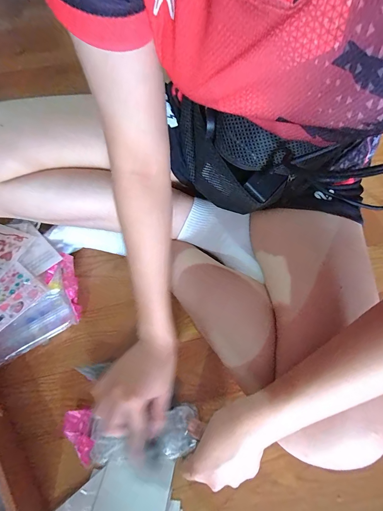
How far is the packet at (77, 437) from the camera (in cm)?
35.3
